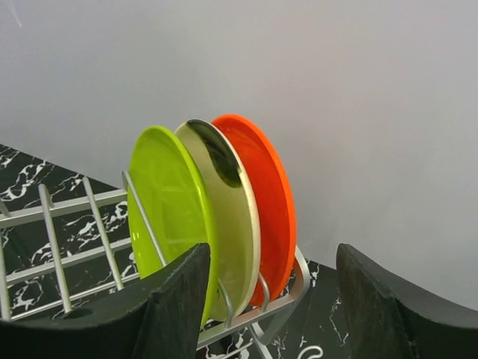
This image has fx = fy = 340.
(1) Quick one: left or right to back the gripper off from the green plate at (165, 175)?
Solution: right
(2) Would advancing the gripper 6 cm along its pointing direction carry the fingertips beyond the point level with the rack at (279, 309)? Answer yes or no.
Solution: yes
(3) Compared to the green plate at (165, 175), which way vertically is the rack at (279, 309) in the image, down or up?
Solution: down
